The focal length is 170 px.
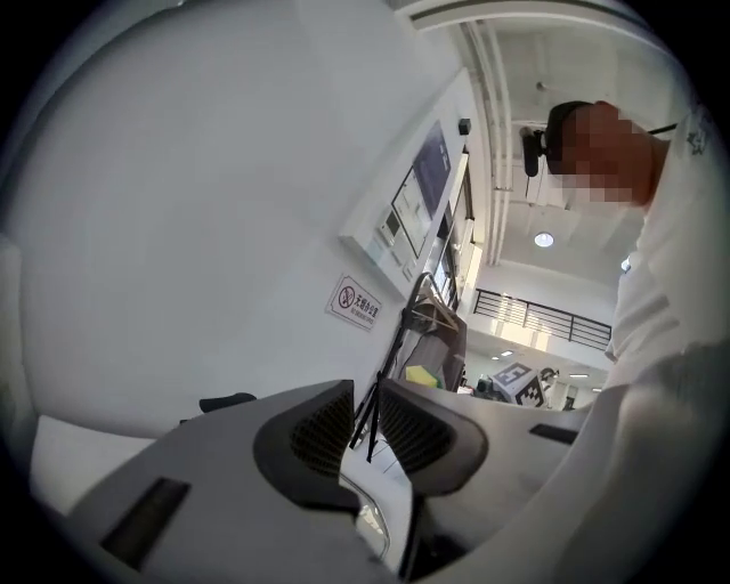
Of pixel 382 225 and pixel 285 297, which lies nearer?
pixel 285 297

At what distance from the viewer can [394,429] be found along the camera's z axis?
0.08 metres

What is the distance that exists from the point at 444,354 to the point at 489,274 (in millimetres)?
4686

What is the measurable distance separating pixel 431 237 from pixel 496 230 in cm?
408.2

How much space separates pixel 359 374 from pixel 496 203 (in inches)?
165.67

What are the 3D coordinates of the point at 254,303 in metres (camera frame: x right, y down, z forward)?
(-0.203, 0.022, 0.296)

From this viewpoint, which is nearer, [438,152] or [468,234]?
[438,152]

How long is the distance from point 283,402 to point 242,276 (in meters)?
0.28

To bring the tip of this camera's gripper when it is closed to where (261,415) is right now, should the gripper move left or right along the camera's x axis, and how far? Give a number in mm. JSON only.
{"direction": "left", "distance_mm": 48}

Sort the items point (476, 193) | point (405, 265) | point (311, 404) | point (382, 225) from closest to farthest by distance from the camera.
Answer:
1. point (311, 404)
2. point (382, 225)
3. point (405, 265)
4. point (476, 193)

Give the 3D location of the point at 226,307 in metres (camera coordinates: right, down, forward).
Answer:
(-0.236, 0.026, 0.254)

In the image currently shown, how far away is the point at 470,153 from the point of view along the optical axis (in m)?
2.16

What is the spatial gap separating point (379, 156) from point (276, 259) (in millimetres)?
428

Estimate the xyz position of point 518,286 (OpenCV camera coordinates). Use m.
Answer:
(4.117, -0.151, 3.593)

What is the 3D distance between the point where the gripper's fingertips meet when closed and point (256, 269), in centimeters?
28.1

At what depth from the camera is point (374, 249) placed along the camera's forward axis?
0.47m

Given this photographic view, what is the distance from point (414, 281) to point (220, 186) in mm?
719

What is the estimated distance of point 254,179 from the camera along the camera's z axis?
0.764ft

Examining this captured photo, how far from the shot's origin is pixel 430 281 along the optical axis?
0.86 m

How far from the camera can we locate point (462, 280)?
11.747 ft

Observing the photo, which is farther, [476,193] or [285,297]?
[476,193]

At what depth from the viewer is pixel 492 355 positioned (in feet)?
13.20

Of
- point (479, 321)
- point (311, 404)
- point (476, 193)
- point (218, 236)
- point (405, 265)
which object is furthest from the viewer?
point (479, 321)

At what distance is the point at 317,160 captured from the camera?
0.31 m

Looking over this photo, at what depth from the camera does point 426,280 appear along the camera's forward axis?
2.700ft

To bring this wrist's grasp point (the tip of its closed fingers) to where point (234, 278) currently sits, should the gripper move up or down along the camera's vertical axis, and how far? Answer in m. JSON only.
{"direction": "up", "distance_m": 0.077}

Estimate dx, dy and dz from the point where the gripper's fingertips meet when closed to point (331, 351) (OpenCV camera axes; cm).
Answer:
(-9.7, 12.1, 37.6)
